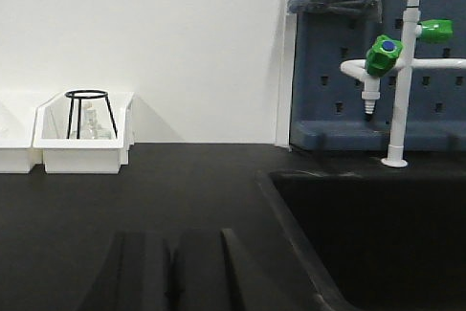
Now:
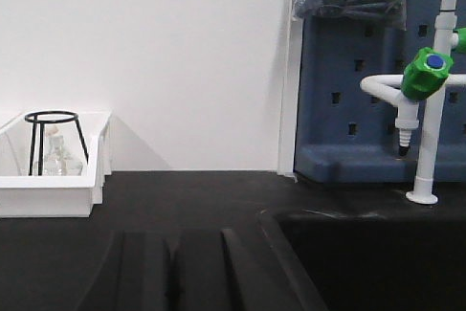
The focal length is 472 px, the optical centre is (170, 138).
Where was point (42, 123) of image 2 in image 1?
[79, 99]
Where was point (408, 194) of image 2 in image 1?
[383, 160]
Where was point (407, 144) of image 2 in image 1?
[371, 111]
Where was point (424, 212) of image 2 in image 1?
[394, 173]
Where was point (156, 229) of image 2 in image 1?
[172, 182]
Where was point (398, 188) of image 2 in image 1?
[375, 156]
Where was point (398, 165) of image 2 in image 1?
[376, 136]
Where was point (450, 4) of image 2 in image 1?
[414, 1]
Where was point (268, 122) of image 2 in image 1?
[267, 102]
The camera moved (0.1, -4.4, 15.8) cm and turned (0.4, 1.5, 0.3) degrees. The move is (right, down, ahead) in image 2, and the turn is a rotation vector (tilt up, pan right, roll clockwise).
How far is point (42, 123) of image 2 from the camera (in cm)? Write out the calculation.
Match in image 1: (79, 99)
Lens distortion: small
Without the rotation = (79, 99) rotated by (-0.4, -1.5, -0.3) degrees = (66, 103)
Disparity in x = 66 - 42 = 24 px
Pixels from centre = 66 - 170 = -104 px
Depth = (focal length * move right - pixels from centre * move ahead) / disparity = (472 * 0.1 - (-104) * 15.8) / 24 = (47.2 - (-1643.2)) / 24 = 1690.4 / 24 = 70.4 cm
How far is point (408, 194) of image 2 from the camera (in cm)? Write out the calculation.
Match in image 1: (383, 160)
Lens distortion: small
Without the rotation = (383, 160) rotated by (-0.4, -1.5, -0.3) degrees = (368, 162)
Disparity in x = 368 - 408 = -40 px
Pixels from centre = 368 - 170 = 198 px
Depth = (focal length * move right - pixels from centre * move ahead) / disparity = (472 * 0.1 - 198 * 15.8) / (-40) = (47.2 - 3128.4) / (-40) = -3081.2 / (-40) = 77.0 cm
